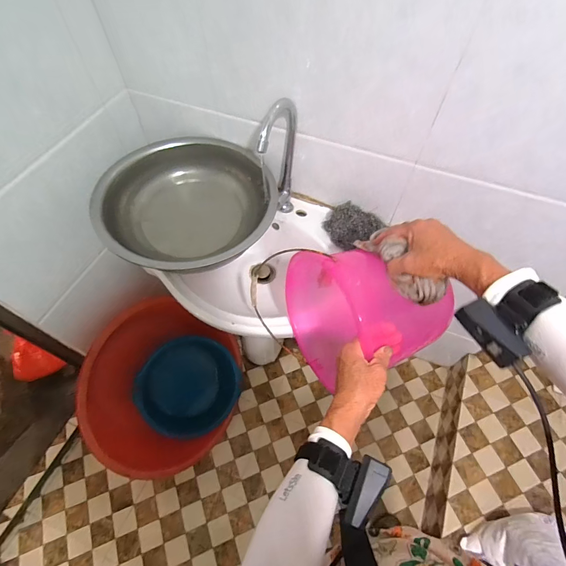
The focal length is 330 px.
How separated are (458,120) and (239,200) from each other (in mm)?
462

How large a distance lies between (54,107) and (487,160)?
0.839 metres

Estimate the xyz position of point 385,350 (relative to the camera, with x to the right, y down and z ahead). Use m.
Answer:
(0.141, 0.093, 0.461)

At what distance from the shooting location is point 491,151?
586 millimetres

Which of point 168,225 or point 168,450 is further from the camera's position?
point 168,450

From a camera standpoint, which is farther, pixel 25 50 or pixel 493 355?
pixel 25 50

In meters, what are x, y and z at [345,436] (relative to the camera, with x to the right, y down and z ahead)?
(0.071, 0.174, 0.379)

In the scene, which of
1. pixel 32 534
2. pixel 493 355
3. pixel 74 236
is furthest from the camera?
pixel 32 534

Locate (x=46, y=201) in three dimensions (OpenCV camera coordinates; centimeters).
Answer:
(-51.0, -17.6, 71.9)

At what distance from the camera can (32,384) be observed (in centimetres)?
129.1

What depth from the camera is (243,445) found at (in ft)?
3.897

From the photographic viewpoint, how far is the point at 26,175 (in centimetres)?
66.4

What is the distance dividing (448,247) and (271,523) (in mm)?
353

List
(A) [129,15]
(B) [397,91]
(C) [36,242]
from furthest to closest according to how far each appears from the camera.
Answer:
(C) [36,242], (A) [129,15], (B) [397,91]

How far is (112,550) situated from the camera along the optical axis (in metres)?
1.047

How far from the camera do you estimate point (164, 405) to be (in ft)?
3.691

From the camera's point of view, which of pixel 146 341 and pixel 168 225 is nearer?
pixel 168 225

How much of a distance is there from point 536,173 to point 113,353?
1.160 m

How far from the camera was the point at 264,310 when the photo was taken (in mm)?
784

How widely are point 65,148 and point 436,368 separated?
1.368m

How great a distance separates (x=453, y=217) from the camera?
73.9cm

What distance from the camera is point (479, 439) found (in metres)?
1.021

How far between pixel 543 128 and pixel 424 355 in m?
0.979
